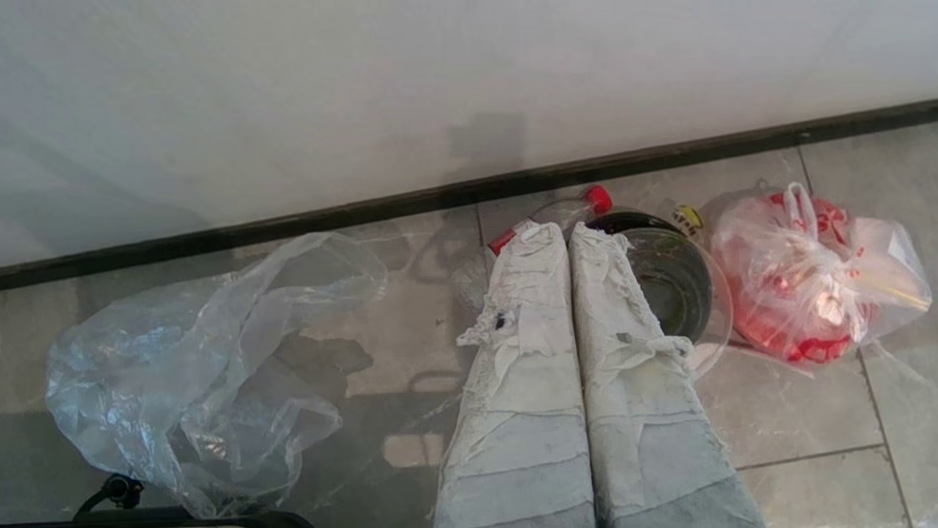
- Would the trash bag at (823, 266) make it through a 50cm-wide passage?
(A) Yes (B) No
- A
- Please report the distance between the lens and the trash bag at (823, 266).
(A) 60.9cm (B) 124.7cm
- A
